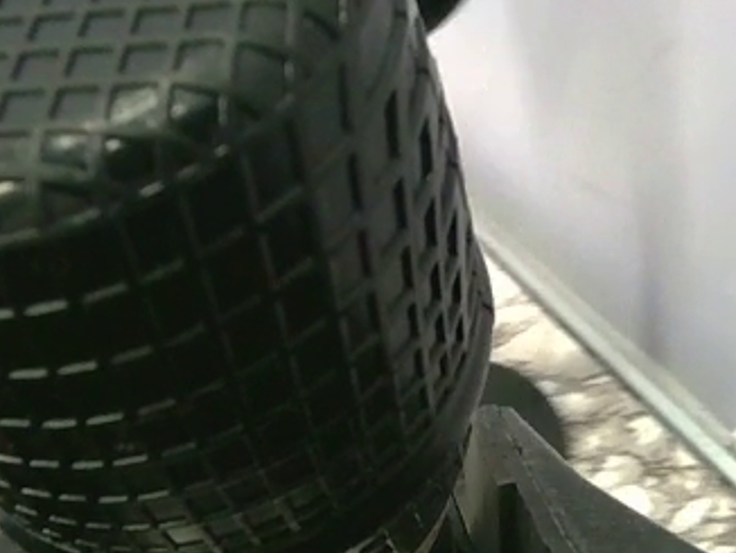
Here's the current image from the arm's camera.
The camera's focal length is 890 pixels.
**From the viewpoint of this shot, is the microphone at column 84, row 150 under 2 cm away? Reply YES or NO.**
NO.

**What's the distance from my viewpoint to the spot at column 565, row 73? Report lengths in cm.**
42.3 cm.

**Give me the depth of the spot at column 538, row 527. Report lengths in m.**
0.091 m.

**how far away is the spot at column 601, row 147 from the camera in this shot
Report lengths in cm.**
43.5 cm.

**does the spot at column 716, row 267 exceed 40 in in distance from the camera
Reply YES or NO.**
NO.

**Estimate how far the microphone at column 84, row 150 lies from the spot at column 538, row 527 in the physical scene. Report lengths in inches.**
2.5 in.

